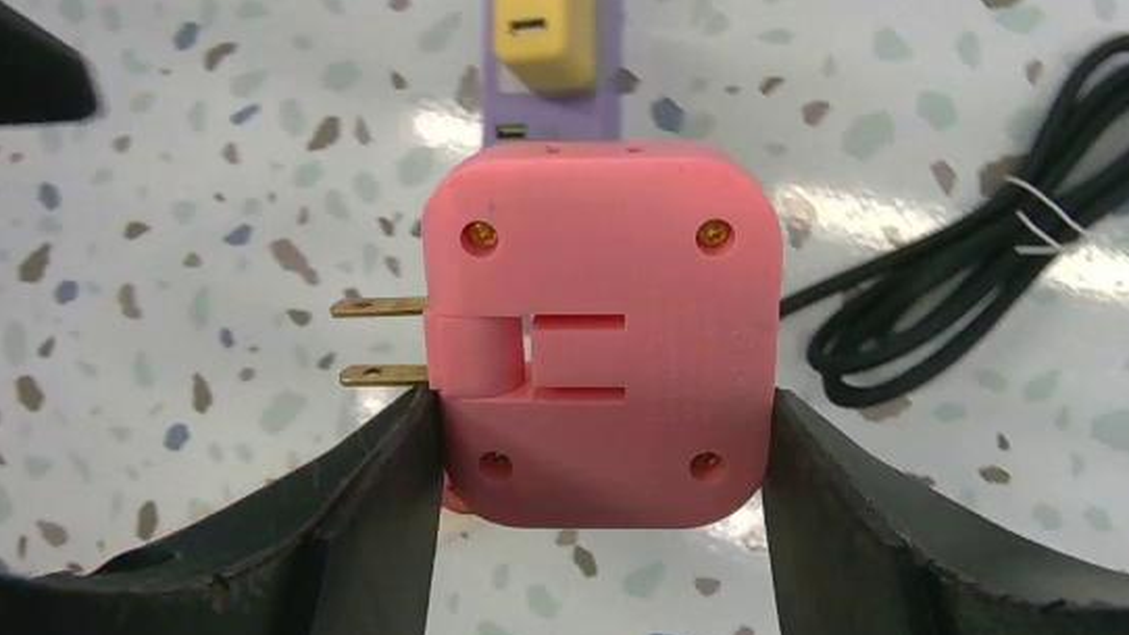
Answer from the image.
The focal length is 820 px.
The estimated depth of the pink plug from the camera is 4.9 inches.
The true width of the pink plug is 2.2 inches.
